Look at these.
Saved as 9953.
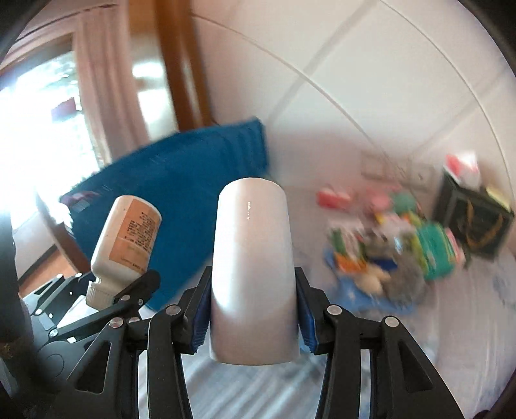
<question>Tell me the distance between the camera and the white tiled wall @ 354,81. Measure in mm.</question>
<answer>424 millimeters</answer>
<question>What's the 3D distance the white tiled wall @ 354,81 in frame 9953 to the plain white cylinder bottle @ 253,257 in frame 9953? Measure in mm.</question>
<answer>625 millimeters</answer>
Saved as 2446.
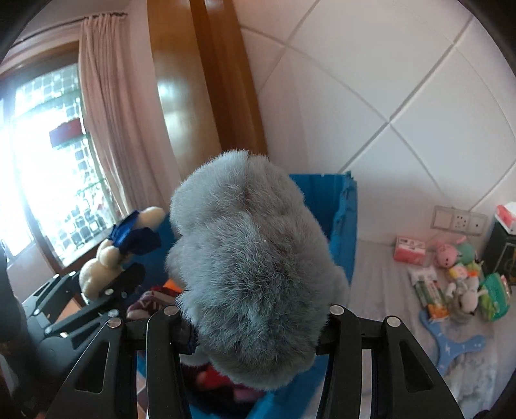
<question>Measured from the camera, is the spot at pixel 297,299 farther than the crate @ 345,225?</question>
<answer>nope</answer>
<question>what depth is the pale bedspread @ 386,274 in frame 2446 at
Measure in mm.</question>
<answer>508 millimeters</answer>
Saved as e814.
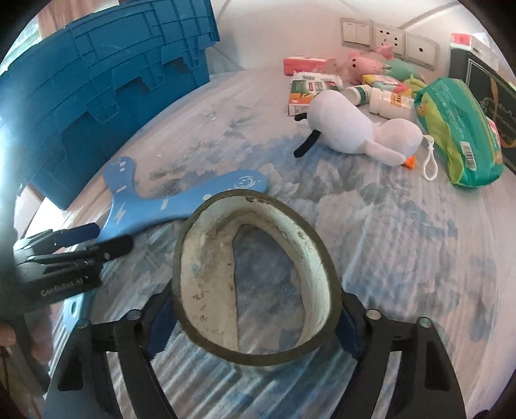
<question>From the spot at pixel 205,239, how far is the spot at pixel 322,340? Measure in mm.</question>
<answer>85 millimeters</answer>
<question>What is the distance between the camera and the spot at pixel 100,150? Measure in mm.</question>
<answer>271 millimeters</answer>
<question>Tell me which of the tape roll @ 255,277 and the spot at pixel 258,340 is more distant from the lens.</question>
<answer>the tape roll @ 255,277</answer>
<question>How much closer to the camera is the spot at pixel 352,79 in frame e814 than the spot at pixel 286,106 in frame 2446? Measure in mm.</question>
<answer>260 millimeters</answer>
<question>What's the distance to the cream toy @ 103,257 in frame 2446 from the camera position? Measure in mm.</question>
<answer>142 millimeters</answer>
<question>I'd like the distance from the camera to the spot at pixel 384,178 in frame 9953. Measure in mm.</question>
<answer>533 millimeters</answer>
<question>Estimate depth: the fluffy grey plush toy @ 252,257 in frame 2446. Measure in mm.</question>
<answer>78 millimeters</answer>
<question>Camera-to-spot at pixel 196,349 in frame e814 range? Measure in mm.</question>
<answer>111 millimeters</answer>
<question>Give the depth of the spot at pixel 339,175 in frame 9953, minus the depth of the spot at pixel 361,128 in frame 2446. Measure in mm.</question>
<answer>143 millimeters</answer>
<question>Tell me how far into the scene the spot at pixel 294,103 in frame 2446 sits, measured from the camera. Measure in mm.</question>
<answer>564 millimeters</answer>
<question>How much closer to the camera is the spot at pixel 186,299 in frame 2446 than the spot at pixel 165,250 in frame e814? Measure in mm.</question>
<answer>81 millimeters</answer>
